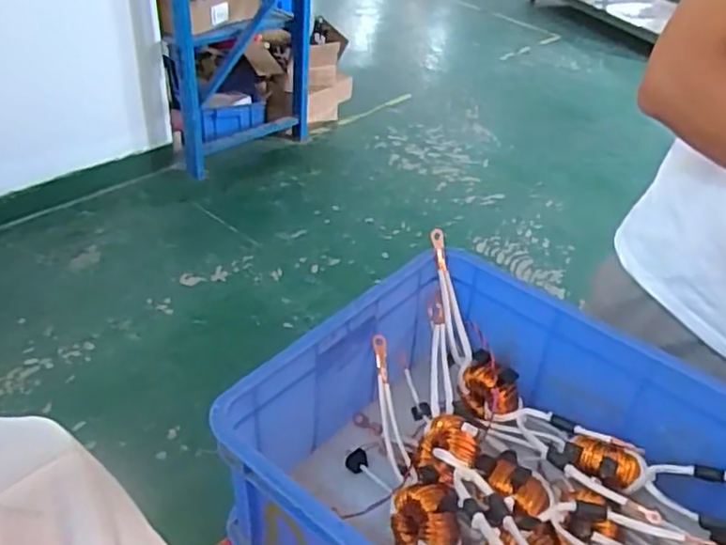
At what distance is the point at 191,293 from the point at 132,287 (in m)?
0.212

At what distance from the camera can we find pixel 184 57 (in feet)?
9.024

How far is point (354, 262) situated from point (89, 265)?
37.75 inches

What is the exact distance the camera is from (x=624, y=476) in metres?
0.804

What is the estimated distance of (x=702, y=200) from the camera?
80.3 centimetres

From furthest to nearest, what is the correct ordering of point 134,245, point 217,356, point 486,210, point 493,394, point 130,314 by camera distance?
point 486,210, point 134,245, point 130,314, point 217,356, point 493,394

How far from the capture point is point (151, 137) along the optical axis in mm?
2776

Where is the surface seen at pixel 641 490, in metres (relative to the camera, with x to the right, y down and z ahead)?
(0.326, 0.255, 0.787)

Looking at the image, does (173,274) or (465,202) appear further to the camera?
(465,202)

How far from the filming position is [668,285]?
87.1 cm

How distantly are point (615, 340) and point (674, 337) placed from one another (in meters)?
0.147

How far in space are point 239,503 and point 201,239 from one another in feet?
6.472

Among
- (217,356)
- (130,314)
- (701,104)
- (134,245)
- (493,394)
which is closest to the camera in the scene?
(701,104)

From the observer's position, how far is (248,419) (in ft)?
2.325

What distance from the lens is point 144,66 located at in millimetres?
2701

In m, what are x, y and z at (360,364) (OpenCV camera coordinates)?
(-0.004, 0.117, 0.858)

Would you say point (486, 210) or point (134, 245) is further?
point (486, 210)

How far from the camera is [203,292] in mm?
2338

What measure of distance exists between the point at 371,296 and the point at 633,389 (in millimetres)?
328

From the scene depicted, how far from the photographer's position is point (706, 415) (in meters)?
0.747

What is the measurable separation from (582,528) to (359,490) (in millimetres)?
258

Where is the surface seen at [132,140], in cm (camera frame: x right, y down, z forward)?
(-94.2, -54.0, 275.0)
